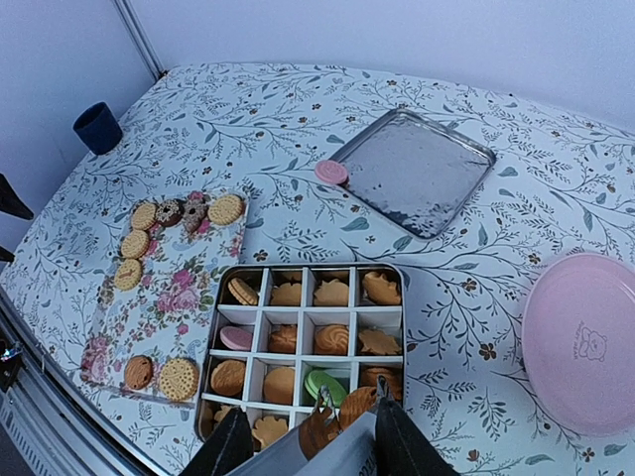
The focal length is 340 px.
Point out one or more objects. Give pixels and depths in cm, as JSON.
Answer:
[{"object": "steel tray", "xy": [417, 169], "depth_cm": 43.0}, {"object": "blue cup", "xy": [97, 127], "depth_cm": 56.8}, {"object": "tablecloth", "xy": [298, 109], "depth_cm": 55.5}, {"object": "pink plate", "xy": [585, 342], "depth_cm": 26.7}, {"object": "divided box", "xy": [311, 270], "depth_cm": 33.1}]

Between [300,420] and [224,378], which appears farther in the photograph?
[224,378]

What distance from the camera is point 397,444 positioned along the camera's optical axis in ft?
0.21

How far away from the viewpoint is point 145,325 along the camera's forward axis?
0.37m

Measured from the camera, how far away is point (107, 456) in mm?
291

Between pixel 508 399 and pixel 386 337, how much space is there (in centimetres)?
14.0

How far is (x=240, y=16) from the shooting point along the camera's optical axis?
0.60m

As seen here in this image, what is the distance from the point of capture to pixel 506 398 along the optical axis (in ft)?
0.87

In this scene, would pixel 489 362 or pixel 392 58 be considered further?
pixel 392 58

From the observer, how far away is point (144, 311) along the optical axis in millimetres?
386

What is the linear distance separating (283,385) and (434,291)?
18.2 cm

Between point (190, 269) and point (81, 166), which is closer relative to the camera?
point (190, 269)

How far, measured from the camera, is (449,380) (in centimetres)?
28.9

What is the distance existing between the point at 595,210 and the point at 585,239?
5.7 cm

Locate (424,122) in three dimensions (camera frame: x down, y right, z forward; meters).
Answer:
(-0.175, 0.162, 0.483)

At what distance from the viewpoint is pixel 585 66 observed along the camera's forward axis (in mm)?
392

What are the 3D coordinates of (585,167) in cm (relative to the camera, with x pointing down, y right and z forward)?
(-10.3, 39.8, 38.7)

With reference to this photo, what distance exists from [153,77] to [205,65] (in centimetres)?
21.2
